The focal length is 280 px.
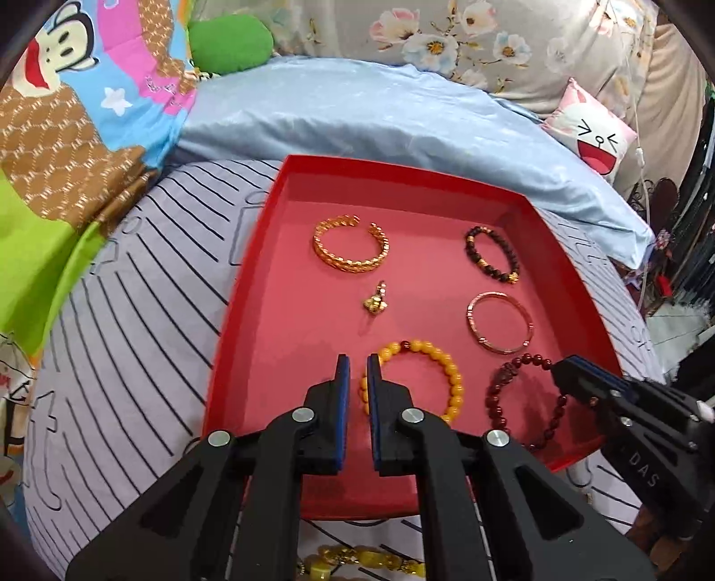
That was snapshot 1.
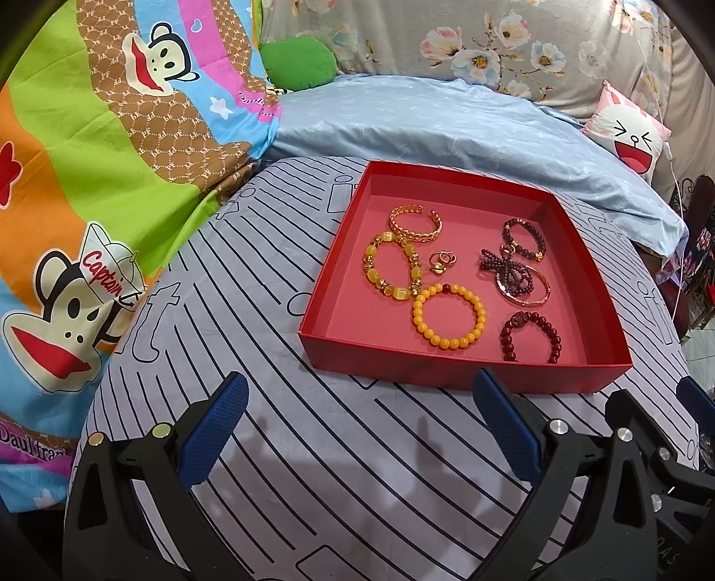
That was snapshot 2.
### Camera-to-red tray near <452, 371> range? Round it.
~0.15 meters

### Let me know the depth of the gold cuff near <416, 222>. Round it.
~0.30 meters

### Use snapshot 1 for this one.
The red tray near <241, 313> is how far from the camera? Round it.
~0.13 meters

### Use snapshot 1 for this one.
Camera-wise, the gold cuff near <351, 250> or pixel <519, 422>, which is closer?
Pixel <519, 422>

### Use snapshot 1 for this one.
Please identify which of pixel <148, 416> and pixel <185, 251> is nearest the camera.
Pixel <148, 416>

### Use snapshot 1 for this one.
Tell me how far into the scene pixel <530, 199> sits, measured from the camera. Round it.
~0.40 meters

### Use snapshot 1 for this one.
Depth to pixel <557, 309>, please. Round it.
~0.19 meters

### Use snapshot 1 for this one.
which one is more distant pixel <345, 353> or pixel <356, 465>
Pixel <345, 353>

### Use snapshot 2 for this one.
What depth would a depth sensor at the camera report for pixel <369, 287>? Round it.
~0.24 meters

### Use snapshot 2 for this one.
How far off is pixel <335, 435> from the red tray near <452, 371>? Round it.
~0.08 meters

